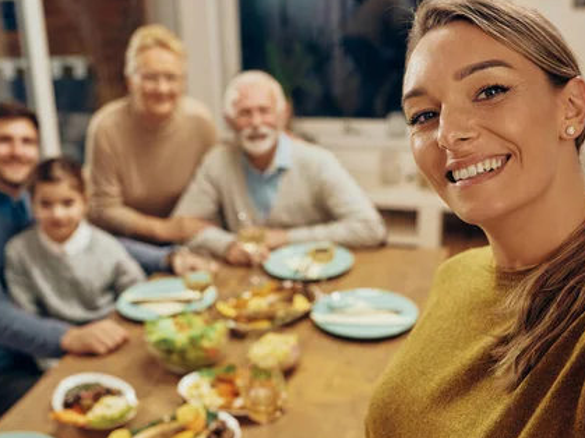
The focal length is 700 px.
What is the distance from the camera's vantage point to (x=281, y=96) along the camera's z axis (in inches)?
106

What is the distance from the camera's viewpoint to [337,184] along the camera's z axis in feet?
8.16

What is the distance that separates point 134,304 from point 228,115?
1.02 m

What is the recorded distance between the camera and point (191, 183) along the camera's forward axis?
2.67 meters

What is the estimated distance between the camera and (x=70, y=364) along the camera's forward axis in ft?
5.26

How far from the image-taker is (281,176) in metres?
2.58

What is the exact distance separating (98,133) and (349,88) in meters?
1.77

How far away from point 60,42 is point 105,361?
8.19 ft

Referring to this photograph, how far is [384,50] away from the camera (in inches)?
163

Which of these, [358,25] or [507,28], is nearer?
[507,28]

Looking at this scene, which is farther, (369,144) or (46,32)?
(369,144)

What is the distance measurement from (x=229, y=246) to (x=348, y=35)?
2.33 m

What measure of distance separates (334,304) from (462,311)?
0.83 metres

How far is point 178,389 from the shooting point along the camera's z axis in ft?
4.73

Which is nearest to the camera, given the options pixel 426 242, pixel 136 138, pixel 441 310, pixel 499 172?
pixel 499 172

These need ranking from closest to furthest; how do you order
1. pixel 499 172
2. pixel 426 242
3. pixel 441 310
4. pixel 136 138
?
pixel 499 172 → pixel 441 310 → pixel 136 138 → pixel 426 242

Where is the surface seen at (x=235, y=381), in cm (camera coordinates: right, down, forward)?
(-12, 33, 142)

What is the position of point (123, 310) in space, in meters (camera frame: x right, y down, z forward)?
(-0.44, 0.24, 1.82)

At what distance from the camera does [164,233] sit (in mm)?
2666

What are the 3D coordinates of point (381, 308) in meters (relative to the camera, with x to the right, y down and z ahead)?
(0.22, 0.23, 1.76)

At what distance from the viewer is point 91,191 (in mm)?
2925

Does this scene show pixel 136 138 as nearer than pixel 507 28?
No

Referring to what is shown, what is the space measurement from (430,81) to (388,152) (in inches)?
121
